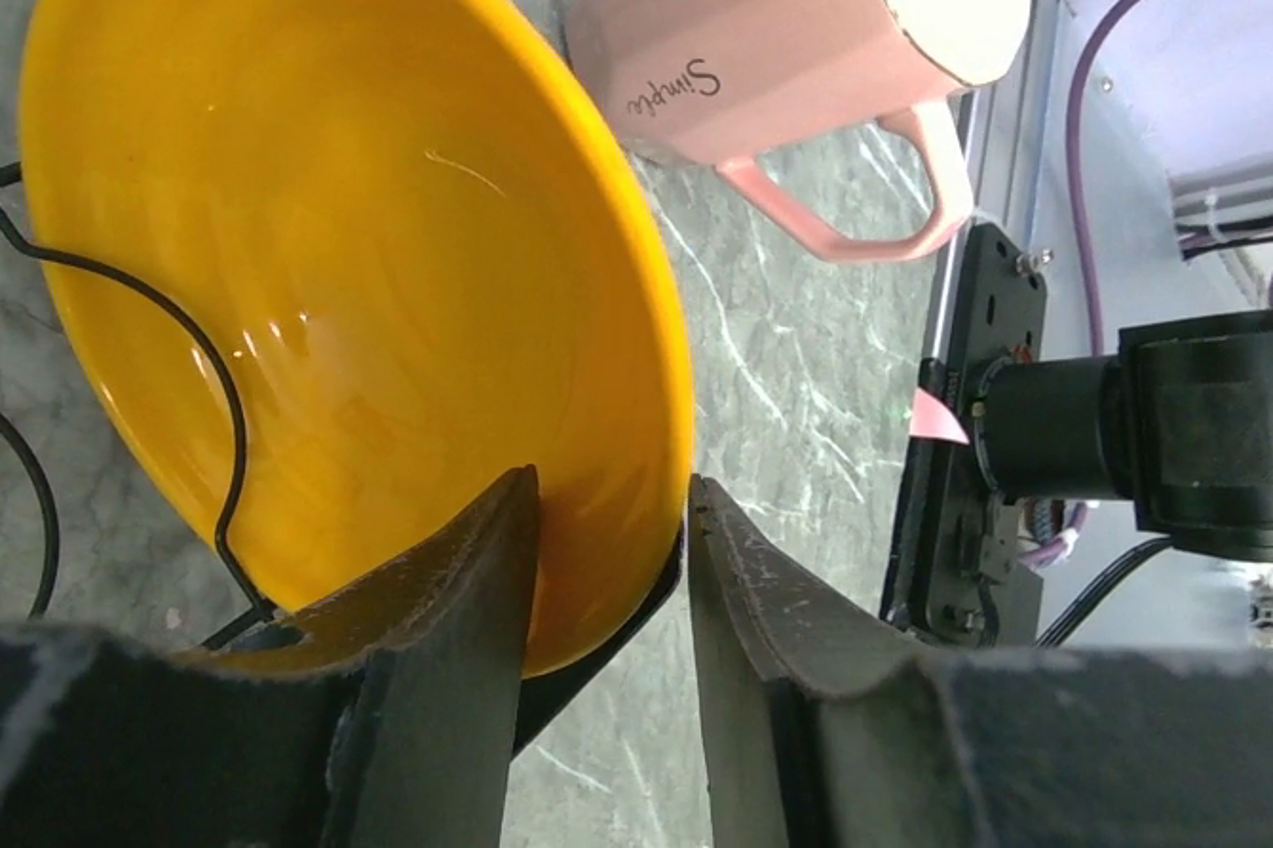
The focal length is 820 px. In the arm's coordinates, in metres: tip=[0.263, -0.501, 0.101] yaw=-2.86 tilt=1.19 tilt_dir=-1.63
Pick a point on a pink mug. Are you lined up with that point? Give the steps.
Pink mug: pixel (753, 40)
Going straight down, the gripper lands at: (420, 505)
Offset right in the image: about 0.038 m
Offset up in the image: about 0.107 m
Image right, in the arm's axes = (cos(yaw), sin(yaw)) = (cos(-2.86), sin(-2.86)) = (-0.961, -0.278)
Image up, in the arm's axes = (-sin(yaw), cos(yaw)) = (0.278, -0.961)
Move = offset right * image right + offset up * image up = 0.038 * (-0.961, -0.278) + 0.107 * (0.278, -0.961) = (-0.007, -0.113) m
New position = tip + move = (0.263, -0.501) + (-0.007, -0.113) = (0.256, -0.614) m
Length of the move = sqrt((-0.007)^2 + (-0.113)^2) = 0.113 m
Lined up (within 0.02 m)? 0.113 >= 0.02, so no
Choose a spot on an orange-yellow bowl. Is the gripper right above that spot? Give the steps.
Orange-yellow bowl: pixel (316, 143)
Going straight down, the gripper lands at: (420, 505)
Offset right in the image: about -0.053 m
Offset up in the image: about 0.057 m
Image right, in the arm's axes = (cos(yaw), sin(yaw)) = (cos(-2.86), sin(-2.86)) = (-0.961, -0.278)
Image up, in the arm's axes = (-sin(yaw), cos(yaw)) = (0.278, -0.961)
Move = offset right * image right + offset up * image up = -0.053 * (-0.961, -0.278) + 0.057 * (0.278, -0.961) = (0.067, -0.040) m
New position = tip + move = (0.263, -0.501) + (0.067, -0.040) = (0.330, -0.541) m
Length of the move = sqrt(0.067^2 + (-0.040)^2) = 0.078 m
Lined up (within 0.02 m)? 0.078 >= 0.02, so no
